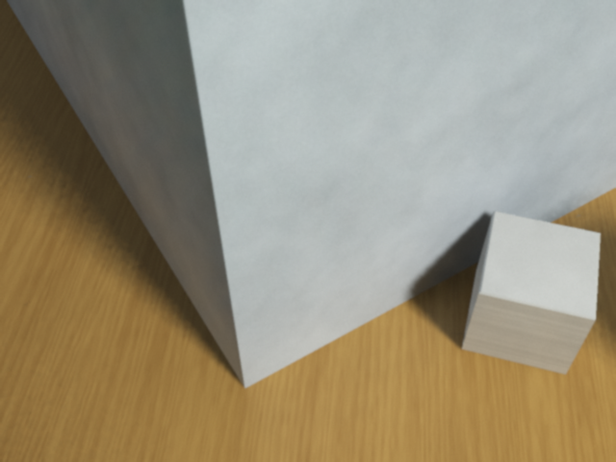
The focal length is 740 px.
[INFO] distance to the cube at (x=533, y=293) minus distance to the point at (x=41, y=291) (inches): -2.3
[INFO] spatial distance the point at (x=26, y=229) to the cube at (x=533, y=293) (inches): 10.1
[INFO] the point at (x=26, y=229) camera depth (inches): 15.2
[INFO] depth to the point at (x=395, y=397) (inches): 12.7
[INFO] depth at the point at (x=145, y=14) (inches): 8.2
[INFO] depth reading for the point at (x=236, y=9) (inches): 7.3
